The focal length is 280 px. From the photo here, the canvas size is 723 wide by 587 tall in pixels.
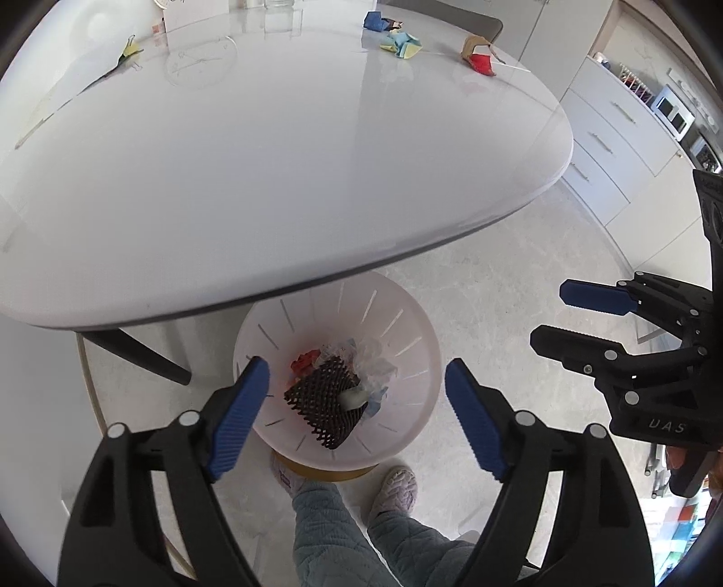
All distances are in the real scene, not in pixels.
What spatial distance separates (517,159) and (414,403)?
314 mm

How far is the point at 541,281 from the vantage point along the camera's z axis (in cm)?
108.1

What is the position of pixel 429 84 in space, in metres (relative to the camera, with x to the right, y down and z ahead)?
(0.070, -0.199, 0.203)

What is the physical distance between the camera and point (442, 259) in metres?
1.043

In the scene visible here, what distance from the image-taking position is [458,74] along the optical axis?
236 millimetres

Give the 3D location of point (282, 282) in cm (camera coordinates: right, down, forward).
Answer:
(-3.0, -0.5, 10.9)

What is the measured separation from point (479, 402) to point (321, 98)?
20.8 centimetres

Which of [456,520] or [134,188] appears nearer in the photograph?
[134,188]

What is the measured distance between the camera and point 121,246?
101 mm

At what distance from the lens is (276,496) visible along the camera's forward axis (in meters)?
0.647

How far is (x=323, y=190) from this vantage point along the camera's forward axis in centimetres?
12.6

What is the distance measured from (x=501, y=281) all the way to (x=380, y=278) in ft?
2.900

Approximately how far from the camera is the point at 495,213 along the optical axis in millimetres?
141

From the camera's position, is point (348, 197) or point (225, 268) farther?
point (348, 197)

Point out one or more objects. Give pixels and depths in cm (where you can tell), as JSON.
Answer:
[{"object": "dark foam net", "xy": [323, 401]}, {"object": "yellow scrap", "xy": [129, 49]}, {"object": "white table", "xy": [270, 158], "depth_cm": 13.2}, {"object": "white slotted bin", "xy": [406, 342], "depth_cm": 40.1}, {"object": "red wrapper", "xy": [478, 61]}]

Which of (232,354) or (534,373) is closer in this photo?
(232,354)

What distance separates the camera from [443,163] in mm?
148

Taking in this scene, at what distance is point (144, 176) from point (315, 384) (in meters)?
0.376
